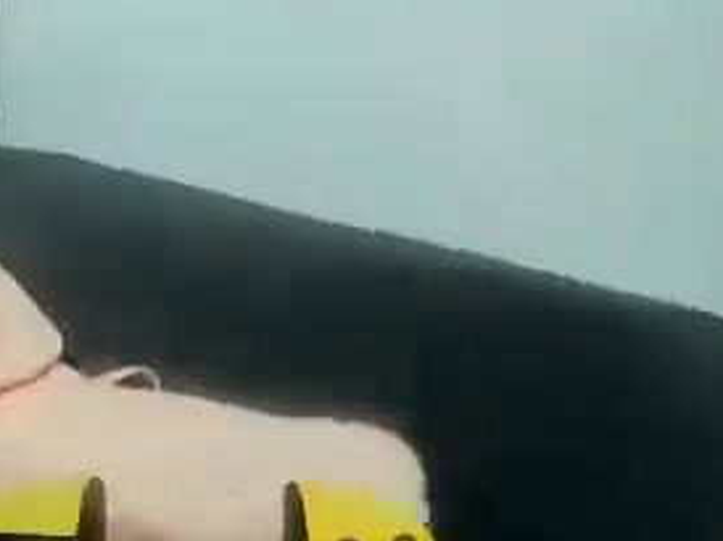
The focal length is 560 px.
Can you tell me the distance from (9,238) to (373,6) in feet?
1.419

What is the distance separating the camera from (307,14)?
0.573 m

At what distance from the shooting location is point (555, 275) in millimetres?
532

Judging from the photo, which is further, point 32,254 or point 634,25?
point 634,25

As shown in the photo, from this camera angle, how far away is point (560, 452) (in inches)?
10.29

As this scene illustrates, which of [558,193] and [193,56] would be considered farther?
[193,56]

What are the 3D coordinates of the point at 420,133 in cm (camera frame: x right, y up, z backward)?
(6.5, 13.9, -56.7)

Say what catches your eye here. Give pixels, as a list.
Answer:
- towel [233, 494]

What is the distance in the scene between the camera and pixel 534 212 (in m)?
0.544

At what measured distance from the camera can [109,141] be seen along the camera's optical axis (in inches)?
29.17

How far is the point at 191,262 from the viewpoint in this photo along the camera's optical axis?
17.19 inches

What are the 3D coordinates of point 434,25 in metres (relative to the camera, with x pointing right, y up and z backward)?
(0.085, 0.242, -0.526)

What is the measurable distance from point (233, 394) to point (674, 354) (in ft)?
1.089

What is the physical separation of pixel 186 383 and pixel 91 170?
56.6cm

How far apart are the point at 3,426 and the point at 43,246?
273 mm

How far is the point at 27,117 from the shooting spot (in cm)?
80.3

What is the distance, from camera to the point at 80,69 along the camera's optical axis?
0.727 meters

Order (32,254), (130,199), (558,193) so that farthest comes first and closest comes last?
(130,199)
(558,193)
(32,254)
